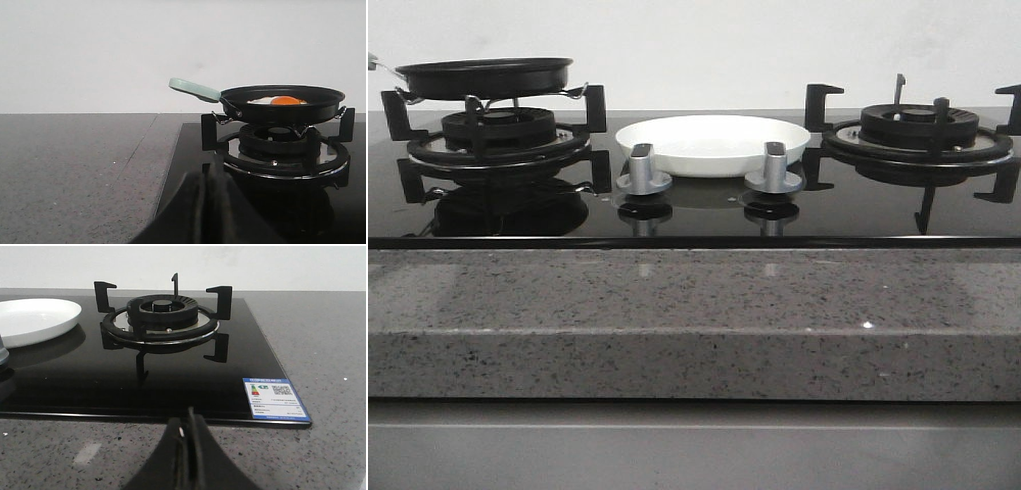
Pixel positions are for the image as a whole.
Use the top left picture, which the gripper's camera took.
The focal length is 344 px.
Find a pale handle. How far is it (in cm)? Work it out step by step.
Position in the image: (195, 89)
Edges: (170, 82), (220, 99)
Size in the image = √((220 − 170)² + (99 − 82)²) = 53 px
Actual size ≈ 6.3 cm
Distance = focal length × actual size / size in the image = 344 × 6.3 / 53 = 40.9 cm
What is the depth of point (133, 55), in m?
0.706
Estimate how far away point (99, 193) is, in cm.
37.8
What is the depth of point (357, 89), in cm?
73.5
